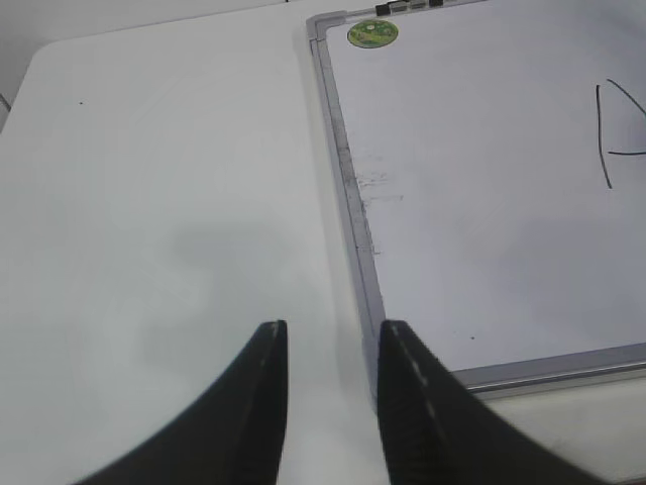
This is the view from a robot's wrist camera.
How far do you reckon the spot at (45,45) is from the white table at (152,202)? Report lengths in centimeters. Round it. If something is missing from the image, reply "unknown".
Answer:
approximately 34 centimeters
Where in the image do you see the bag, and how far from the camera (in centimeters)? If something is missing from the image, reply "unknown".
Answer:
unknown
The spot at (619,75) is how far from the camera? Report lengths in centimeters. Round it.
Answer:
approximately 46 centimeters
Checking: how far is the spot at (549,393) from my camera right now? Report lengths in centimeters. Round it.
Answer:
approximately 30 centimeters
